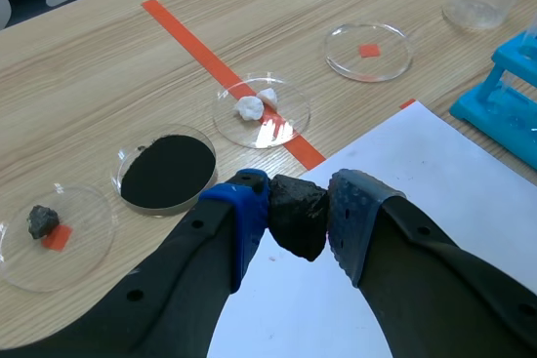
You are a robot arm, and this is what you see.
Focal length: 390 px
| grip width for the dark mineral at (298, 203) (centimetres) | 2.3 |
| nearest pick (the blue rack at (521, 125), the dark mineral at (298, 203)) | dark mineral |
| measured depth of the white paper sheet at (298, 339) (centimetres) | 25.1 |
